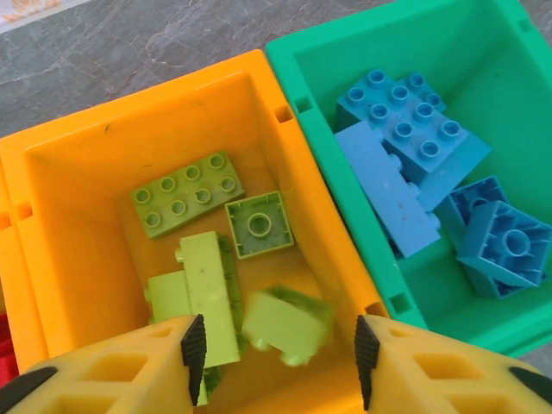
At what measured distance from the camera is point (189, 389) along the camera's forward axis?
3.12 inches

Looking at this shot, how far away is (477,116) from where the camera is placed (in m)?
0.195

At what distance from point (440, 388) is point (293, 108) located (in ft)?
0.377

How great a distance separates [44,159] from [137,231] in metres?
0.072

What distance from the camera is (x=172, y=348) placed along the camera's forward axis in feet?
0.230

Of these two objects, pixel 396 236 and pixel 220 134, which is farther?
pixel 220 134

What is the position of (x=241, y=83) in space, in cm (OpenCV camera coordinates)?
(-1.7, -5.5, 15.2)

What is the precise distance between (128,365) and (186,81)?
11.7 centimetres

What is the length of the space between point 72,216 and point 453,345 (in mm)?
159

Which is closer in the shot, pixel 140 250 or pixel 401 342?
pixel 401 342

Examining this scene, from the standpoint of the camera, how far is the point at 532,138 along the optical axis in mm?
167

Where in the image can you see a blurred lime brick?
(293, 321)

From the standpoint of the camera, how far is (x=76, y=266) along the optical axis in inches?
5.58

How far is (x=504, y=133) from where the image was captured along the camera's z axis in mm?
181

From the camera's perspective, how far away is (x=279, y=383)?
18.9 cm

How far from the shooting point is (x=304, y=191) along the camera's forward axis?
139mm

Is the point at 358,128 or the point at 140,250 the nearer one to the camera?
the point at 358,128

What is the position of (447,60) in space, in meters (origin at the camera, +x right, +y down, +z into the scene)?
(0.098, -0.084, 0.196)
